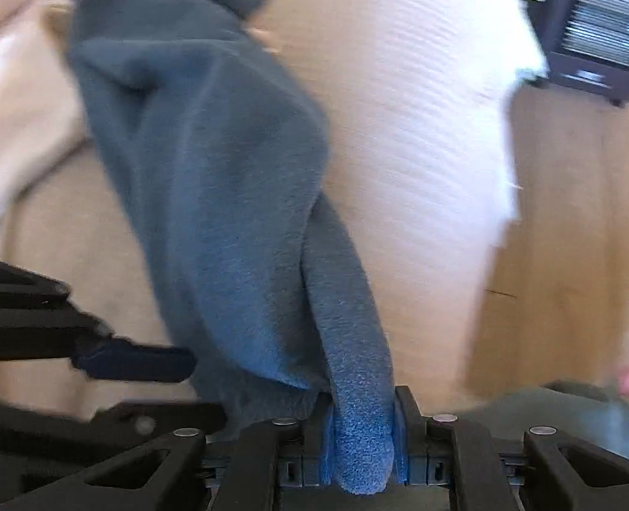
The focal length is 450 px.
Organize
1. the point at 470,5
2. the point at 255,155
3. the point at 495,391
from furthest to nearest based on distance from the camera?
the point at 495,391 > the point at 470,5 > the point at 255,155

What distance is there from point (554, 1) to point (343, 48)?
0.595 metres

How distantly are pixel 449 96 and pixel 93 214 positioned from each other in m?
0.270

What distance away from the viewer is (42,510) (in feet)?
0.181

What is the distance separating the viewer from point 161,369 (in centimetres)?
18.7

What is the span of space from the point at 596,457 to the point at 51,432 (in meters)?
0.160

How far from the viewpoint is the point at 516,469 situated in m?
0.075

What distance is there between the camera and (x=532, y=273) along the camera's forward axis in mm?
645

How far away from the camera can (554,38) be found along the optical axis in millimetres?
697

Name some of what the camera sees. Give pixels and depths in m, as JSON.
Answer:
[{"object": "dark portable heater", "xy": [607, 8], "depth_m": 0.597}, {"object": "pale pink sofa", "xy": [396, 75], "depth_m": 0.302}]

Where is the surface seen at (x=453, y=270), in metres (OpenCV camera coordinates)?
(0.089, 0.009, 0.282)

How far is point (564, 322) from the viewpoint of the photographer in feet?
1.980

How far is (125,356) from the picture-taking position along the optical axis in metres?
0.189

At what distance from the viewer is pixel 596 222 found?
67.3cm

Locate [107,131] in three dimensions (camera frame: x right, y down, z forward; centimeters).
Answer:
(-12.7, -7.6, 24.7)

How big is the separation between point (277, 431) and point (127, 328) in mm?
195

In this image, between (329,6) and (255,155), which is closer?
(255,155)

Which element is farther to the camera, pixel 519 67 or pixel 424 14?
pixel 519 67
